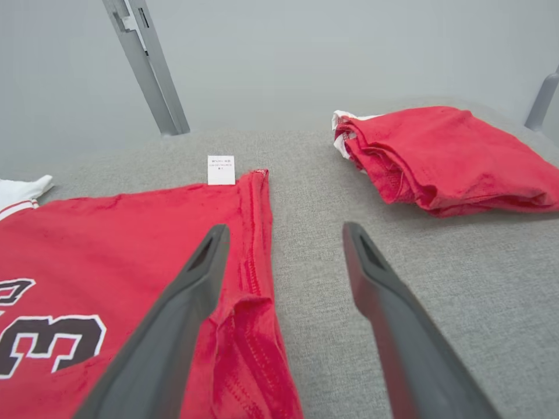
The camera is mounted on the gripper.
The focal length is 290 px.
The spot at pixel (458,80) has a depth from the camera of 710 mm.
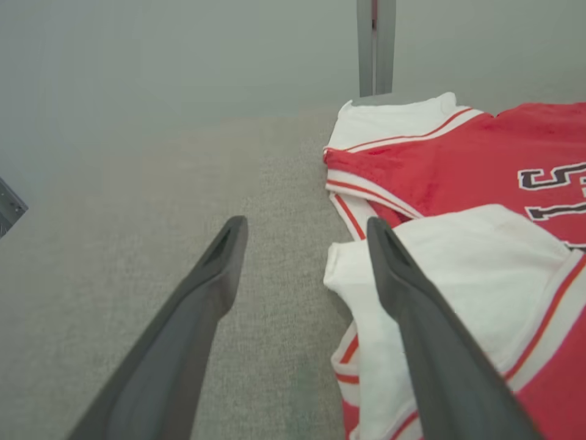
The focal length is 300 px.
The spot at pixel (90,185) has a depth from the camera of 349 mm.
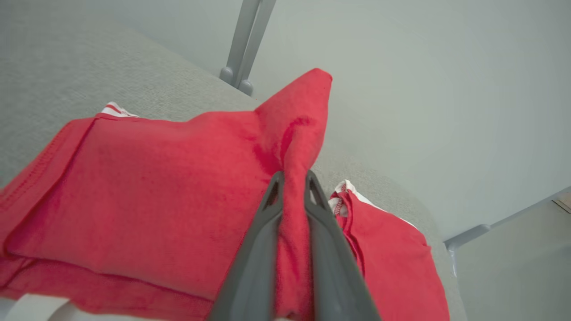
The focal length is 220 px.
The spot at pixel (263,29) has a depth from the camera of 567 mm.
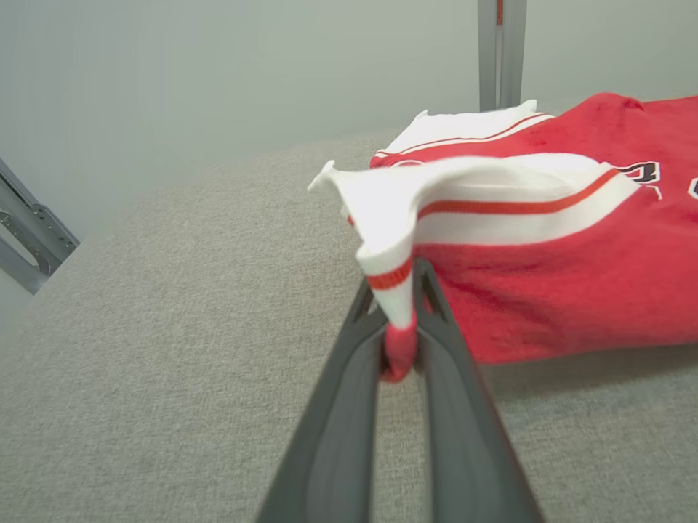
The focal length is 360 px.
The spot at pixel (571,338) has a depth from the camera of 118 mm.
